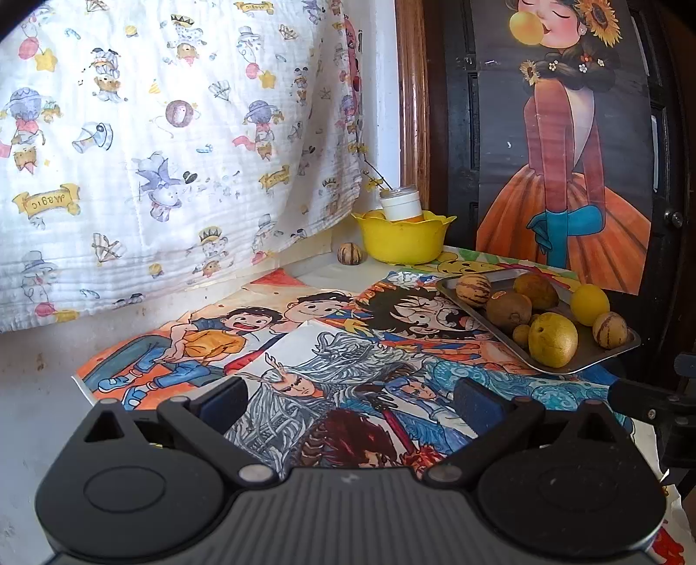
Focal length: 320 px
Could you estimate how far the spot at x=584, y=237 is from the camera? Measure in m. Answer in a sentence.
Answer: Seen from the camera, the spot at x=584, y=237 lies at a depth of 0.774 m.
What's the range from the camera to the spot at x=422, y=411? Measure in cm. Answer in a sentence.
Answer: From the lens, the spot at x=422, y=411 is about 23.4 cm away.
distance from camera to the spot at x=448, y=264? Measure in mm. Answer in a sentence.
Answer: In this image, the depth of the spot at x=448, y=264 is roughly 684 mm.
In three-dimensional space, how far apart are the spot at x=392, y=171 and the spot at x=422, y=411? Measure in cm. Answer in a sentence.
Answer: Between the spot at x=392, y=171 and the spot at x=422, y=411, the distance is 68.8 cm.
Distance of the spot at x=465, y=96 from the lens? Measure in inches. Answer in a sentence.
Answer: In camera coordinates, the spot at x=465, y=96 has a depth of 31.4 in.
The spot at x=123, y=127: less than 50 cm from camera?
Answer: yes
